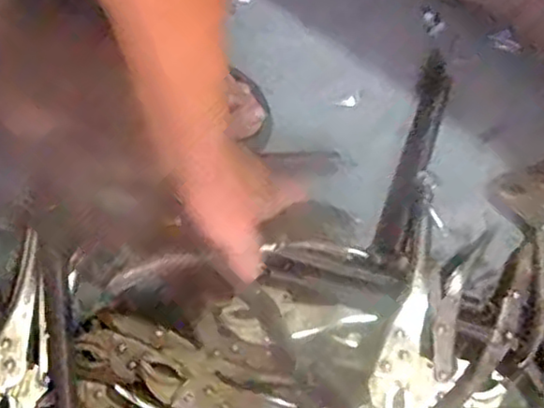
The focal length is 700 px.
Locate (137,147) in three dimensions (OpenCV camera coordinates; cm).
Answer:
(-12.6, -5.1, 63.7)

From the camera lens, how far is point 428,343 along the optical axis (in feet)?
1.96

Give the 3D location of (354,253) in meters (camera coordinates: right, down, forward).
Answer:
(0.073, 0.046, 0.645)

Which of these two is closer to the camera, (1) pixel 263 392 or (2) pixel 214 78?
(2) pixel 214 78

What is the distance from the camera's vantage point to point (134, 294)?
0.62 m

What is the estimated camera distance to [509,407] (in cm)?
61.8

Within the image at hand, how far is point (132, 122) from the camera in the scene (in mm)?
635

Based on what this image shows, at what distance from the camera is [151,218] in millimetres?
638

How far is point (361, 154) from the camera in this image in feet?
2.30

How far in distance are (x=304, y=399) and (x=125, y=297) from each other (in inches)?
7.22

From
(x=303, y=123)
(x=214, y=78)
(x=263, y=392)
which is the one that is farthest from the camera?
(x=303, y=123)

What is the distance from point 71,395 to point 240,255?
20.9 cm

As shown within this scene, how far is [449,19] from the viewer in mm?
761

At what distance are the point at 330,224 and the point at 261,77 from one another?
8.13 inches

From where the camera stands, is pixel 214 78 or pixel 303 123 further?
pixel 303 123

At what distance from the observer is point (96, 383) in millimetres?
584

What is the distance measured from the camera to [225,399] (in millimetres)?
586

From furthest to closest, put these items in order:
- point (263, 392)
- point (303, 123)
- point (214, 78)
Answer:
point (303, 123) → point (263, 392) → point (214, 78)

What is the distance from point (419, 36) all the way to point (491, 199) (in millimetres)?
190

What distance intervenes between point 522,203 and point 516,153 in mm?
56

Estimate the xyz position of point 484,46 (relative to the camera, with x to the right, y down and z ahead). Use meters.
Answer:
(0.219, -0.164, 0.763)

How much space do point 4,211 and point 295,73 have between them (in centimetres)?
32.3
